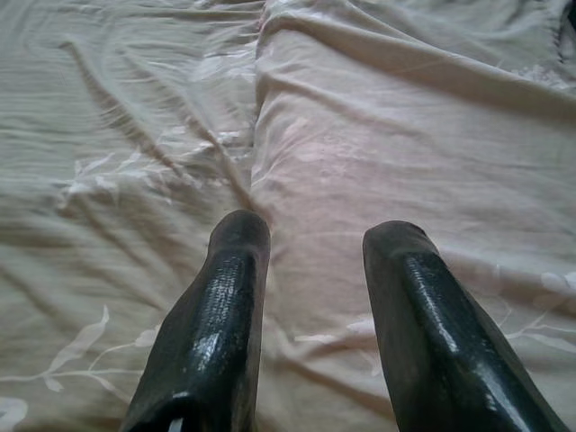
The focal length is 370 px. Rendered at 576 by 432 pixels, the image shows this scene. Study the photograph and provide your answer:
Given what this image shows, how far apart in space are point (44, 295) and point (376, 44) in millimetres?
433

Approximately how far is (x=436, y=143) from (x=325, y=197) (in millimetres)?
122

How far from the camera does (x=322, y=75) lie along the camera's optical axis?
0.393 metres

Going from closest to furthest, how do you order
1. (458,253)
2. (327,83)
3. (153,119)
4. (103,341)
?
(458,253) → (103,341) → (327,83) → (153,119)

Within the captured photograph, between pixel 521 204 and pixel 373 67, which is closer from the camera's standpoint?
pixel 521 204

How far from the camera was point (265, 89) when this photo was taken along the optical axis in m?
0.432

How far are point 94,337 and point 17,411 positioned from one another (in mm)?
78

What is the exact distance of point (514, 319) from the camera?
254 mm

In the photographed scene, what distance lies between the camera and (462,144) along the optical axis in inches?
13.20

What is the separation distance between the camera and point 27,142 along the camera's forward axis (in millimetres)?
432

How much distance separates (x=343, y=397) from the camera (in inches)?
9.28

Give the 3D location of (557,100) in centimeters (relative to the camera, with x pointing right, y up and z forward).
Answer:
(26.1, 11.4, 35.3)

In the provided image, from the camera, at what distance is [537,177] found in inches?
12.27

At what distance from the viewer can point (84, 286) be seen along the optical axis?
356mm

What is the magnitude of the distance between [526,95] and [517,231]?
0.544 feet

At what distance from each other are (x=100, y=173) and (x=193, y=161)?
106 millimetres

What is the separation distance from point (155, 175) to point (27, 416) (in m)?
0.251

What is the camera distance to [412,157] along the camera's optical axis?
0.327 m

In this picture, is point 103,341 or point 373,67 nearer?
point 103,341

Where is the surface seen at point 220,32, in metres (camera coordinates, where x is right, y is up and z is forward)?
(-0.113, 0.288, 0.563)

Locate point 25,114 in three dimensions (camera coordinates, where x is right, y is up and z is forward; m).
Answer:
(-0.341, 0.129, 0.454)

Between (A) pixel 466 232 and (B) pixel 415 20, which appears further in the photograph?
(B) pixel 415 20

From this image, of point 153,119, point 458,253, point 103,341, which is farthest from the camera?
point 153,119
